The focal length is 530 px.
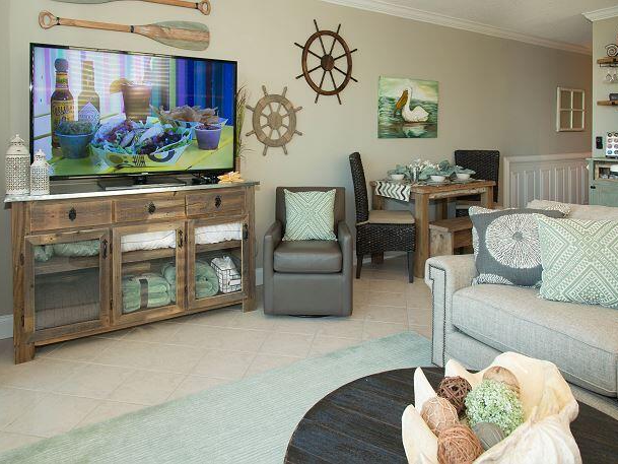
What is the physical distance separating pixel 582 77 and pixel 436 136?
3200 mm

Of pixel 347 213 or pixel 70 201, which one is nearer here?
pixel 70 201

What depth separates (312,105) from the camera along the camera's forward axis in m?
4.77

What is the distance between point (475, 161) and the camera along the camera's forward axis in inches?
229

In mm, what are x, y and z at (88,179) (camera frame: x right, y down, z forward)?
(-1460, -350, 3510)

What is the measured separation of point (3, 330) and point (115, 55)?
189 cm

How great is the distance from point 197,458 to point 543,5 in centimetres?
517

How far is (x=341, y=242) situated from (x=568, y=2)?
3486mm

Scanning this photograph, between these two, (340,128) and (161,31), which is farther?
(340,128)

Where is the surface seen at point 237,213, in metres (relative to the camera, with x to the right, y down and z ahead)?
(-0.51, -0.13, 3.81)

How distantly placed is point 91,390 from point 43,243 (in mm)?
896

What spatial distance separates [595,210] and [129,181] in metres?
2.95

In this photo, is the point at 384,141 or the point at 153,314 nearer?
the point at 153,314

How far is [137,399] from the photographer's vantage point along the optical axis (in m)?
2.54

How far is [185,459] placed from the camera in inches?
80.5

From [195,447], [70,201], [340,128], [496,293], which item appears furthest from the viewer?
[340,128]

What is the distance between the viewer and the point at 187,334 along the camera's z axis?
11.3 ft

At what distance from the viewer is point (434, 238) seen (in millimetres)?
4875

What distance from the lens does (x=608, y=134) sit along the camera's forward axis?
17.8 feet

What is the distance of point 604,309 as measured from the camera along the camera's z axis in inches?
91.5

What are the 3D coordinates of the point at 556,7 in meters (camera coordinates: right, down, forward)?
(2.45, -2.22, 5.27)

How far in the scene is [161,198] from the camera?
11.3 ft

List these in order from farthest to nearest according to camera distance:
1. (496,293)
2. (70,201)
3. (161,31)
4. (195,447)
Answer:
(161,31) > (70,201) > (496,293) > (195,447)
